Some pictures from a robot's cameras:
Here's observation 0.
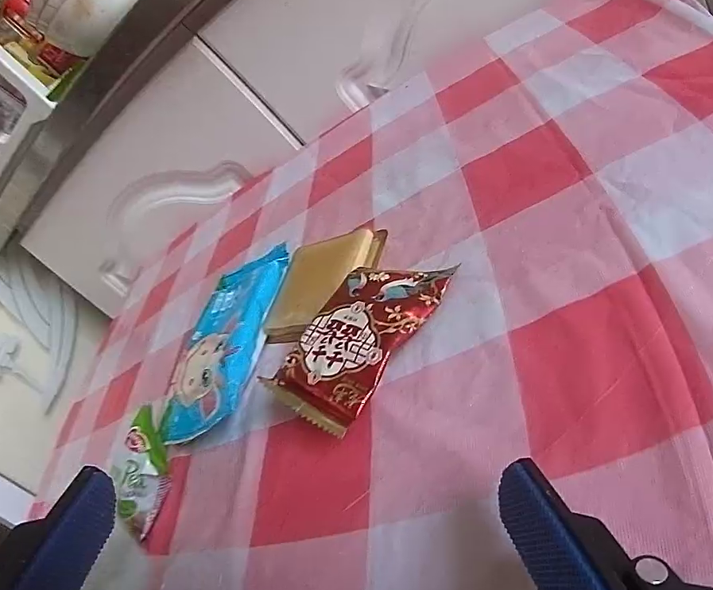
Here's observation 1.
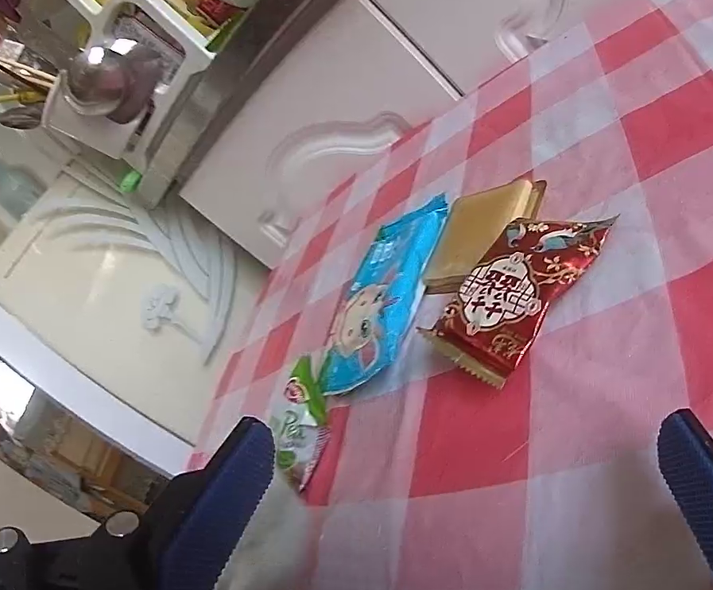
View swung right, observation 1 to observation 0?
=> yes
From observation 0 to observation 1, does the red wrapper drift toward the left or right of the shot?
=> right
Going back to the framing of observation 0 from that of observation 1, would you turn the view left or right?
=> right
